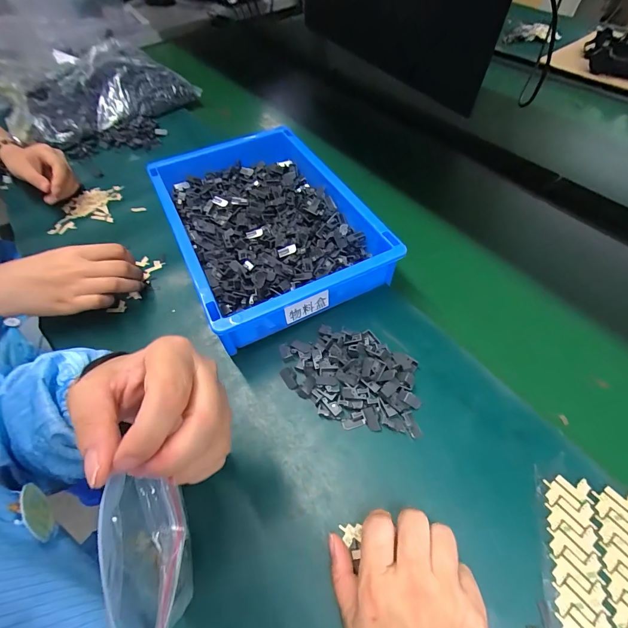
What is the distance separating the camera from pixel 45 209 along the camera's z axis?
556 millimetres

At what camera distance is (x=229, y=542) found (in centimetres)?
27.4

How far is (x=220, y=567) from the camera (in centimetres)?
26.5

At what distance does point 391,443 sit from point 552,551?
132 millimetres

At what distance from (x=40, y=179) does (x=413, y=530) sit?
64.6 cm

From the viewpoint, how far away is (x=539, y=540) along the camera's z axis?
25.4 cm

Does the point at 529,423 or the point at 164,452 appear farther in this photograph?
the point at 529,423

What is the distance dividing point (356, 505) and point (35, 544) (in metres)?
0.22

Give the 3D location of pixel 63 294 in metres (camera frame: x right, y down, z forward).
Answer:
(-0.269, -0.021, 0.369)

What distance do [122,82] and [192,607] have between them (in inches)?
34.05

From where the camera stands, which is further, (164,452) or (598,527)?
(598,527)

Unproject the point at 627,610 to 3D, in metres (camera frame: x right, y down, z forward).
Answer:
(0.209, 0.198, 0.228)

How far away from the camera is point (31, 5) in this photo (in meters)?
0.68

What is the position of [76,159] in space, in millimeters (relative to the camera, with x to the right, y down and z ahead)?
(-432, -281, 624)

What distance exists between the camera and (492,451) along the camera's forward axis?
290 mm

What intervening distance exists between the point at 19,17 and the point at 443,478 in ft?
3.77

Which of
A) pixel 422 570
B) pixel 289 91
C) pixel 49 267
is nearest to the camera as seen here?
pixel 422 570

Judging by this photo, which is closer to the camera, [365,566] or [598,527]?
[365,566]

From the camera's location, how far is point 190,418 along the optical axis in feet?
0.54

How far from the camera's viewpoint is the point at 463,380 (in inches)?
12.70

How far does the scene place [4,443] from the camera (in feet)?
0.88

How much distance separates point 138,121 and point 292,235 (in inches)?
18.68

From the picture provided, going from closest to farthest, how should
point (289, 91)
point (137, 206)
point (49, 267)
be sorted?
1. point (49, 267)
2. point (137, 206)
3. point (289, 91)
